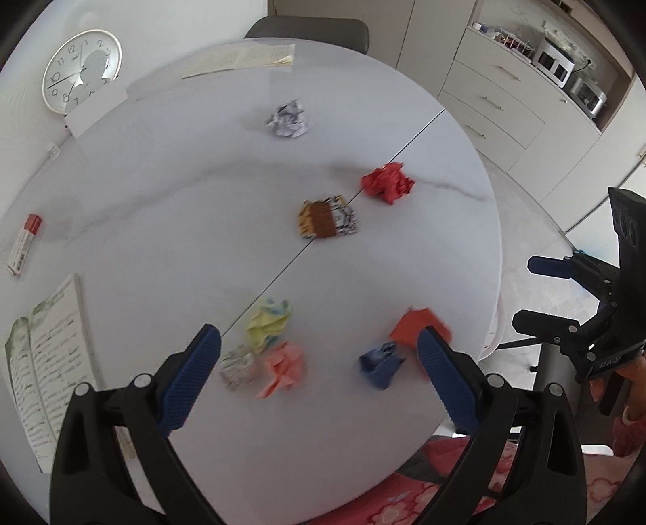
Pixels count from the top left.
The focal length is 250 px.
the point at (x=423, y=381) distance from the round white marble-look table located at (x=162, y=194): 41 cm
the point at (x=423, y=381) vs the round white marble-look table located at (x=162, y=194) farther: the round white marble-look table located at (x=162, y=194)
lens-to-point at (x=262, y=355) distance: 23 cm
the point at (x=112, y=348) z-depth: 21 cm
